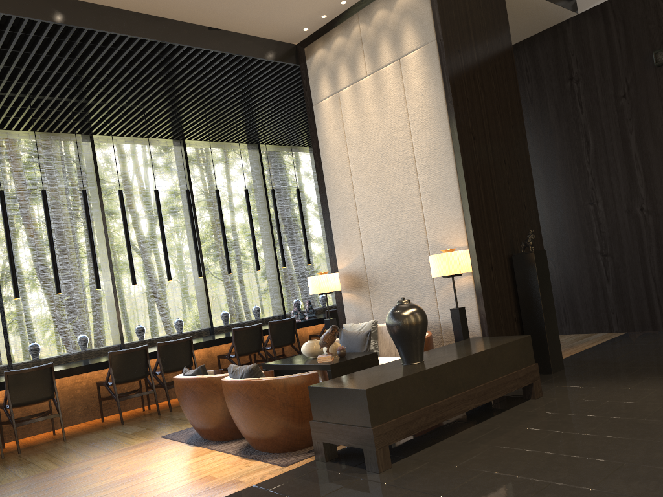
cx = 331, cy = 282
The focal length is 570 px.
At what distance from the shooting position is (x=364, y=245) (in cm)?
659

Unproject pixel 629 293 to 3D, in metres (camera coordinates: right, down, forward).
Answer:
(3.82, 0.14, 7.36)

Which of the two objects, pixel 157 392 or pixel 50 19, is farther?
pixel 157 392

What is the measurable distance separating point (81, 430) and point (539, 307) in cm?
509

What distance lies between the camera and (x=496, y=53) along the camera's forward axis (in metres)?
6.05

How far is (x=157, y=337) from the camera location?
8.91 metres

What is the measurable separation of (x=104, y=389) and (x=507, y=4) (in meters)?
6.77

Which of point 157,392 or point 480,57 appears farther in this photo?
point 157,392

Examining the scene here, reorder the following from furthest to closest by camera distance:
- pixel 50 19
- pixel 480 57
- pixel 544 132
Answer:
pixel 544 132
pixel 480 57
pixel 50 19

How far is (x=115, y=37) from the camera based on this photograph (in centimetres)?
567

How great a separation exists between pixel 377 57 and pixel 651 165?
3651 millimetres

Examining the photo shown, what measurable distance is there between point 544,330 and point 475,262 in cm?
96

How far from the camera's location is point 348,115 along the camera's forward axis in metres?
6.55

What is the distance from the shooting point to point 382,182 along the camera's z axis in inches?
247

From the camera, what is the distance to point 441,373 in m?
3.98

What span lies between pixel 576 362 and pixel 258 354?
178 inches

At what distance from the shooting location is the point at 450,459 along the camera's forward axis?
3545 mm

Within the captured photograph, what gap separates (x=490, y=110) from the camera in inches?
231

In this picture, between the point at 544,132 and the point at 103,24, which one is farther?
the point at 544,132

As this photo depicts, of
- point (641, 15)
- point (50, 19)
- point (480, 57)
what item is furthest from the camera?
point (641, 15)

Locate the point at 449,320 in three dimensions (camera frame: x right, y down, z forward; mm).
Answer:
(1195, 380, 5796)

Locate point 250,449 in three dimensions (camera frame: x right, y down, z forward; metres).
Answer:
(-0.63, 1.31, 4.50)

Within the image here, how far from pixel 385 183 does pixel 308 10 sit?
2.06m
